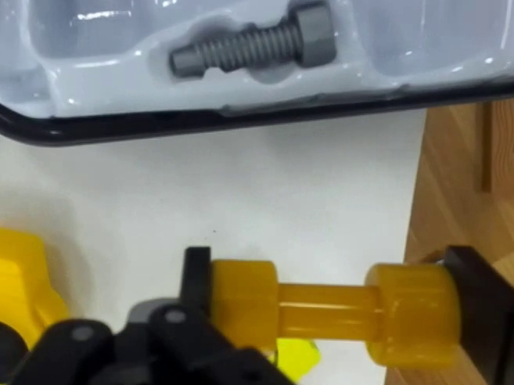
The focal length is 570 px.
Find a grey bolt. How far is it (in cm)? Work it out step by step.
Location: (300, 41)
Endpoints: (171, 70), (333, 30)
Apparent span = √((333 − 171)² + (70 − 30)²) = 167 px
Actual span ≈ 5.4 cm
Distance from the camera = focal length × actual span ÷ apparent span = 570 × 5.4 ÷ 167 = 18.4 cm
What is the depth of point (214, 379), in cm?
9.3
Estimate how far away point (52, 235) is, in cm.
24.9
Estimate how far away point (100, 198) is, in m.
0.245
